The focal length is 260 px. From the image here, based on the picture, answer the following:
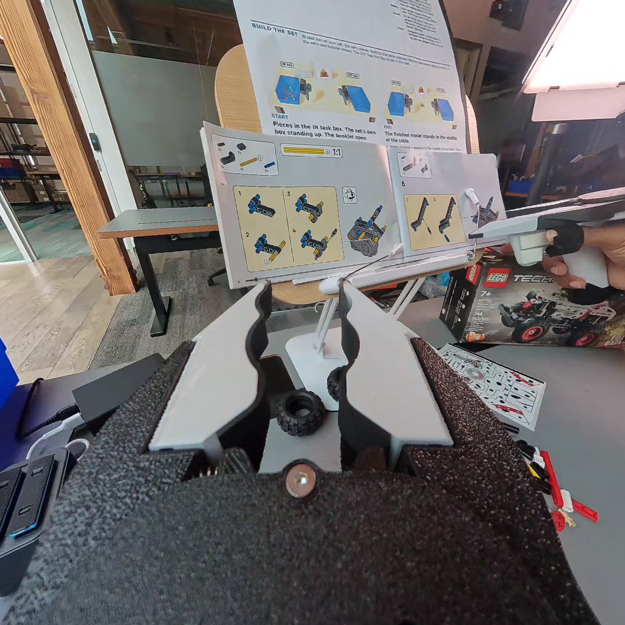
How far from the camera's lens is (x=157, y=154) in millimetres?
2918

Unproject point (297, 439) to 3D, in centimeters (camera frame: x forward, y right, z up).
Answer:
(29.1, -1.7, -14.1)

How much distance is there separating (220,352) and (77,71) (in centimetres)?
381.5

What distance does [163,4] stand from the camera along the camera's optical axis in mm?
2451

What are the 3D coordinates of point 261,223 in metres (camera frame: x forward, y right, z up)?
(0.231, -0.045, 0.079)

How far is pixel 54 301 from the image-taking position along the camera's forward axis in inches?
80.80

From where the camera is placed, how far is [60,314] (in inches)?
73.15

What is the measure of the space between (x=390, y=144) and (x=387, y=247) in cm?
11.8

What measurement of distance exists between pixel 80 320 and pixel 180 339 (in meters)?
0.793

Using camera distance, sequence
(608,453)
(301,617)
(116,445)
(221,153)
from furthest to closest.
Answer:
1. (608,453)
2. (221,153)
3. (116,445)
4. (301,617)

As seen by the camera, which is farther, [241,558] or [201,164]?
[201,164]

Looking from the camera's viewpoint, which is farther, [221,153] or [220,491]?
[221,153]

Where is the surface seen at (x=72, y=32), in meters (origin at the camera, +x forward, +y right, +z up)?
(2.272, -2.080, 2.424)

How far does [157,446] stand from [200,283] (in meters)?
2.534

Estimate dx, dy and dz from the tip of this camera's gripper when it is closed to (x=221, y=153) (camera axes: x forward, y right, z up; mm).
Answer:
(58, -73, 113)

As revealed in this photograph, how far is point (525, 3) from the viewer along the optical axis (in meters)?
3.334

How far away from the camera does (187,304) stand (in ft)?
6.641

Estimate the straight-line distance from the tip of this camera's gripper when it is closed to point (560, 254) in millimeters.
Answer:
316

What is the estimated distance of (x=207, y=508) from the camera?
4.8cm

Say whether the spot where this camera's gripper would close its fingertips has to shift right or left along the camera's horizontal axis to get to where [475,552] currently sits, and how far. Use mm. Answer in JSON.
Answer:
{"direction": "right", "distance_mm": 27}

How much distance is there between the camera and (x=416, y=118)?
0.310 metres

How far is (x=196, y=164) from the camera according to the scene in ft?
10.135

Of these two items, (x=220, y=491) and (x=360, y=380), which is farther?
(x=360, y=380)

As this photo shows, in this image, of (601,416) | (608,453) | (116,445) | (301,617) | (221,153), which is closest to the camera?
(301,617)

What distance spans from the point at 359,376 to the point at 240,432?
0.121ft

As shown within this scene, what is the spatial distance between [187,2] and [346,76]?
12.124ft

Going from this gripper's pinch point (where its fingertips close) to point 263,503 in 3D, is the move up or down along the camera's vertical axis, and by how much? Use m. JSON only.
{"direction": "down", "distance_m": 0.050}
